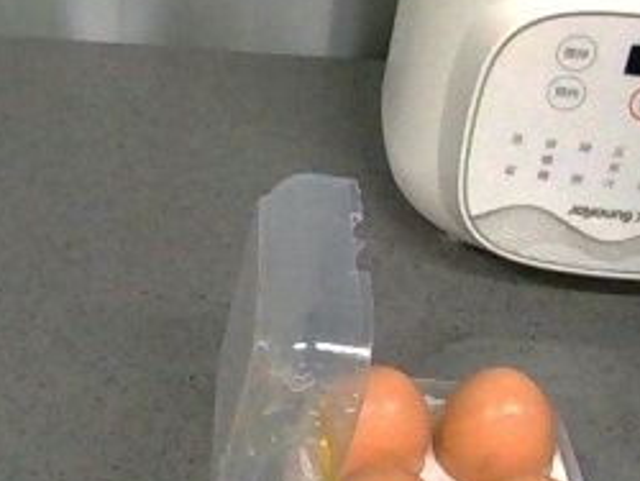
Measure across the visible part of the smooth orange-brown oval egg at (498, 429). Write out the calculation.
Physical span ≈ 4.0 cm
Endpoints: (436, 429), (554, 429)
Span in the image = 554 - 436 = 118 px
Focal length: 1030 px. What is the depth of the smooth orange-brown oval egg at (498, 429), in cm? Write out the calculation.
Depth = focal length × physical span / span in the image = 1030 × 4.0 / 118 = 34.9 cm
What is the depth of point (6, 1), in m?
0.727
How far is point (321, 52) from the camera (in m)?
0.726
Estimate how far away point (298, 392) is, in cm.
26.7
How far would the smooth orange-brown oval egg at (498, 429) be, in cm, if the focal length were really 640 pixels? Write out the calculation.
Depth = focal length × physical span / span in the image = 640 × 4.0 / 118 = 21.7 cm
